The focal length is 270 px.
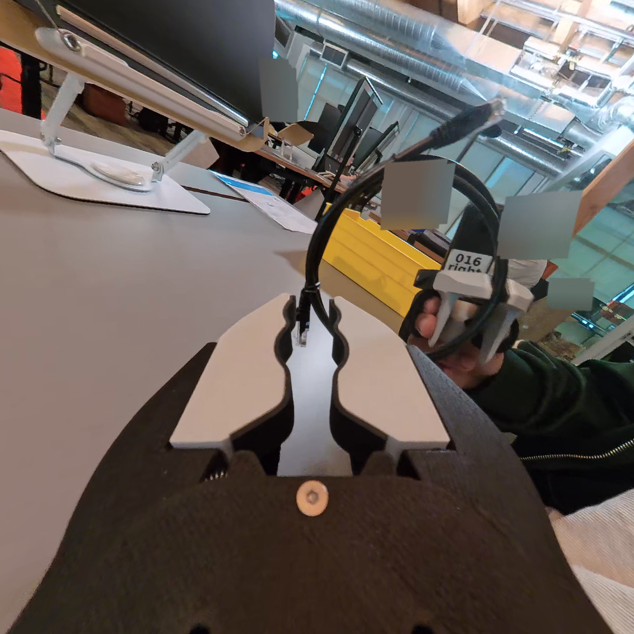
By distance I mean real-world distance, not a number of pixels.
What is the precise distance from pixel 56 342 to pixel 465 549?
226mm

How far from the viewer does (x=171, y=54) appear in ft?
0.943

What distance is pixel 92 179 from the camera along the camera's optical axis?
1.149 feet

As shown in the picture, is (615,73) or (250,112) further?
(615,73)

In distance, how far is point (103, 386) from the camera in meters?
0.160

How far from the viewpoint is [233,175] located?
9.513ft

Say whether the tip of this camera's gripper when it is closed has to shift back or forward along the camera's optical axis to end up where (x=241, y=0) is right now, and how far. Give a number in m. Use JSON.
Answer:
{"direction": "forward", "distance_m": 0.195}

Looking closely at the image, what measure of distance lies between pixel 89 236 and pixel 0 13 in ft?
0.523

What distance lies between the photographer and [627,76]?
2.702 m

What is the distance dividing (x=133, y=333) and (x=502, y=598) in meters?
0.232

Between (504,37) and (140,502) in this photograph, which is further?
(504,37)

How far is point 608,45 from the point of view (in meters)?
3.036

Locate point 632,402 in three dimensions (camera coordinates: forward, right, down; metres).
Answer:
(0.307, 0.363, 0.098)

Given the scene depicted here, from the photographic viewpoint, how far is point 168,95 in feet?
0.953

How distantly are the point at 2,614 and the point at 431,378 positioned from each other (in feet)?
0.528

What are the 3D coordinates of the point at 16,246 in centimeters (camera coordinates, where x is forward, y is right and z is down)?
(21.0, -23.7, -5.6)

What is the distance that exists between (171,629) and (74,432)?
5.70 inches

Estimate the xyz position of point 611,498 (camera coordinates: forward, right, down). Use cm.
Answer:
(24.5, 27.1, 16.7)

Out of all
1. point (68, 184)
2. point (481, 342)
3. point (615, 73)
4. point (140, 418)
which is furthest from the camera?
point (615, 73)

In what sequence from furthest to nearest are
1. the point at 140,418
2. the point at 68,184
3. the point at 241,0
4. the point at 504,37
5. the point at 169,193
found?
the point at 504,37 → the point at 169,193 → the point at 241,0 → the point at 68,184 → the point at 140,418

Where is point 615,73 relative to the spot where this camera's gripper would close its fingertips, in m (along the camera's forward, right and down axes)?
(2.712, 3.201, -2.602)

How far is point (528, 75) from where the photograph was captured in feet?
10.895

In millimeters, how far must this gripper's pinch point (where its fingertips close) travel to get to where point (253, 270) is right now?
255

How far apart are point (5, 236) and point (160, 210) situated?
19.5 centimetres

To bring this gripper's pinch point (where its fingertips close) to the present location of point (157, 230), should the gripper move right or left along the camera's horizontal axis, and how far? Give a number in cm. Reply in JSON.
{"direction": "left", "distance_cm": 19.9}

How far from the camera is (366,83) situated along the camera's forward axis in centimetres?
110.7

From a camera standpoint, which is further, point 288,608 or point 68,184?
point 68,184
